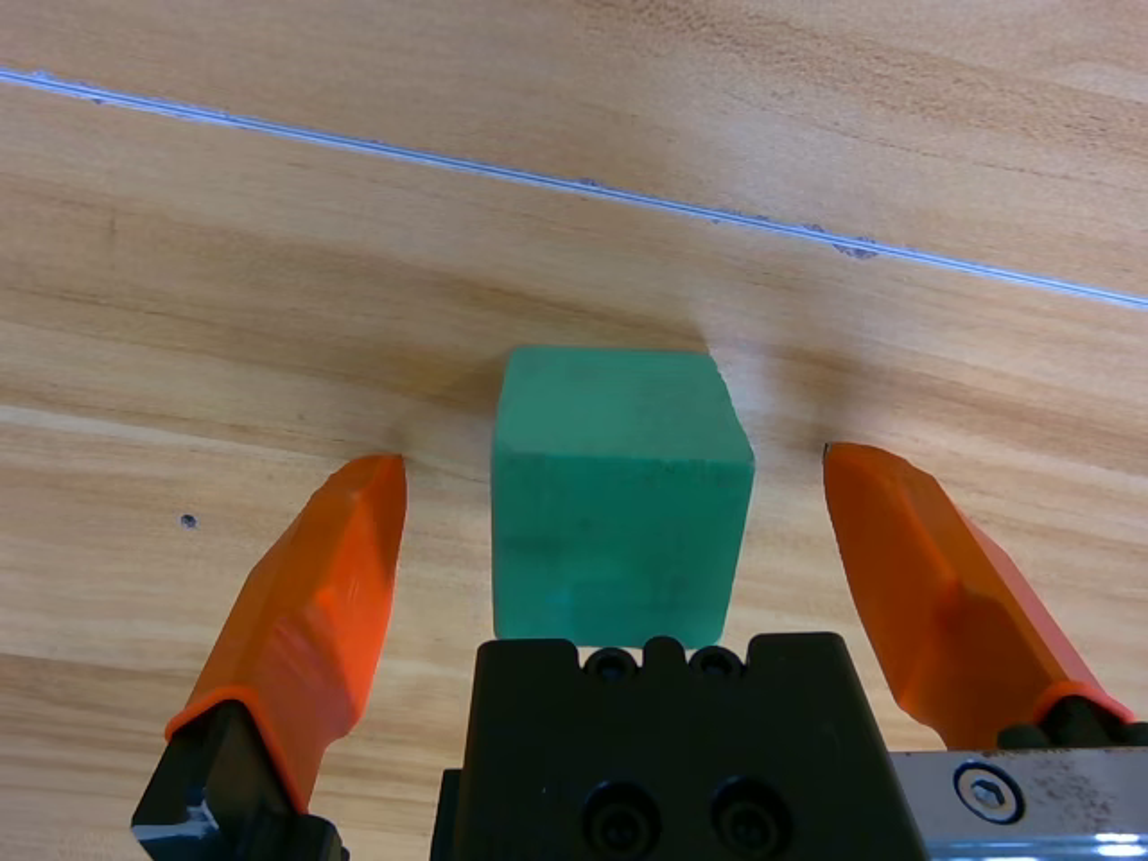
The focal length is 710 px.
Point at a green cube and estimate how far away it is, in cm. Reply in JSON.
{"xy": [619, 497], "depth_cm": 10.7}
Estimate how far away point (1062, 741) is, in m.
0.08
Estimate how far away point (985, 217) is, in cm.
12.7
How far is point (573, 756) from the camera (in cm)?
6.6
